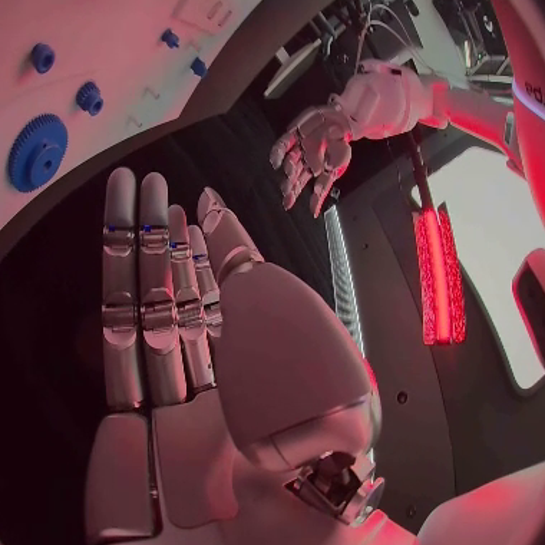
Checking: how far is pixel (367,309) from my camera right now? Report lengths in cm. Approximately 177.2 centimetres.
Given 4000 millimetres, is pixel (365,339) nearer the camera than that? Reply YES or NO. YES
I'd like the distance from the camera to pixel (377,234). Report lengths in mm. It's 2250 millimetres away.
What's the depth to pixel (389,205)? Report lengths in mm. 2396 millimetres or so.
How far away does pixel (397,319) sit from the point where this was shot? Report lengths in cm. Roughly 152.3 centimetres.
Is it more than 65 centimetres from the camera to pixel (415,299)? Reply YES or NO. YES
